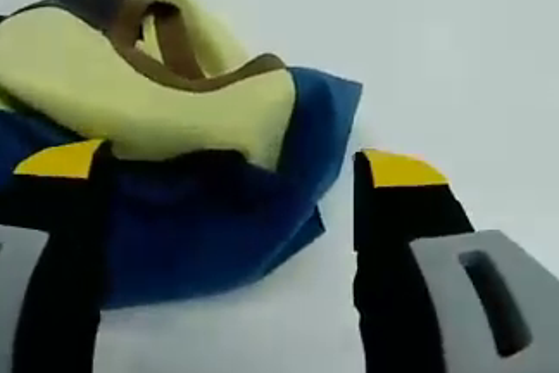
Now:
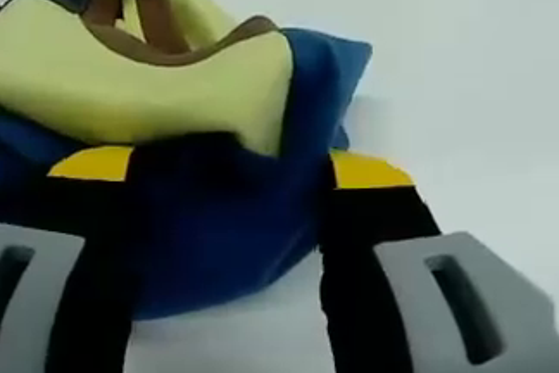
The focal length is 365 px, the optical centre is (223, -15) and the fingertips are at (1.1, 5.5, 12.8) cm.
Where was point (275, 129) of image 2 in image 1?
[277, 151]
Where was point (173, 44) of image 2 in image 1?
[188, 68]
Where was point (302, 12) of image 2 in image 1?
[303, 45]
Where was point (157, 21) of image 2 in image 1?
[174, 45]
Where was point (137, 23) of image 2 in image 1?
[155, 45]
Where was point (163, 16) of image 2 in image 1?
[179, 41]
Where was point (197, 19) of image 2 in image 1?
[211, 48]
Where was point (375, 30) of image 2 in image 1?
[368, 67]
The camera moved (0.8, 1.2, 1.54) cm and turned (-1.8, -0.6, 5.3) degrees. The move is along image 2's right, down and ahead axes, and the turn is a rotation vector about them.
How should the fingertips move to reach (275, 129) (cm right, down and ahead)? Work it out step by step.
Match in image 1: (277, 151)
Lens distortion: too large to triangulate
Depth by eye ≈ 9.9 cm
Right of the camera ≈ 1.5 cm
Down from the camera ≈ 4.1 cm
Offset = (right, down, depth) - fingertips = (1.5, 4.1, 9.9) - (1.1, 5.5, 12.8) = (0.4, -1.4, -2.9) cm
Would closing now pinch that exact spot? maybe
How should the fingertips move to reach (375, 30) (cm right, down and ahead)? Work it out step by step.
Match in image 1: (368, 67)
Lens distortion: too large to triangulate
Depth by eye ≈ 18.3 cm
Right of the camera ≈ 8.1 cm
Down from the camera ≈ 2.4 cm
Offset = (right, down, depth) - fingertips = (8.1, 2.4, 18.3) - (1.1, 5.5, 12.8) = (7.0, -3.1, 5.5) cm
Would closing now pinch that exact spot? no
